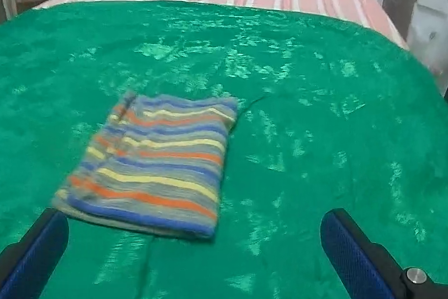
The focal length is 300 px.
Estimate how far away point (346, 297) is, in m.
0.232
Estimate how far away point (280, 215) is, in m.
0.325
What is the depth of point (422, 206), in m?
0.311
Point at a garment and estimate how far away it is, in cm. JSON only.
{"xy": [149, 173], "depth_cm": 37.6}
